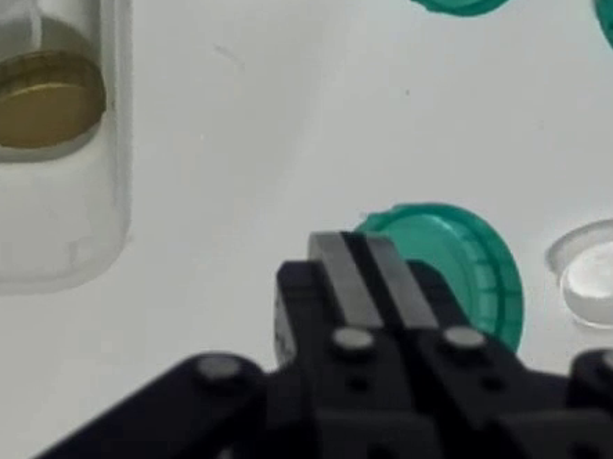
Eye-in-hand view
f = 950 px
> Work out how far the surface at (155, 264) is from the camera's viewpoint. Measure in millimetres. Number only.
362
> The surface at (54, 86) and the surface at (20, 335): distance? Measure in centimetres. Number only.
16.2
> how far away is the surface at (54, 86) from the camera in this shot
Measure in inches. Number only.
10.1
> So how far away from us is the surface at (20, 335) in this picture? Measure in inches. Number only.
15.2
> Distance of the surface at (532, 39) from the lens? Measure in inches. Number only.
11.9
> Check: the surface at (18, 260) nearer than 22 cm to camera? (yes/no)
No.
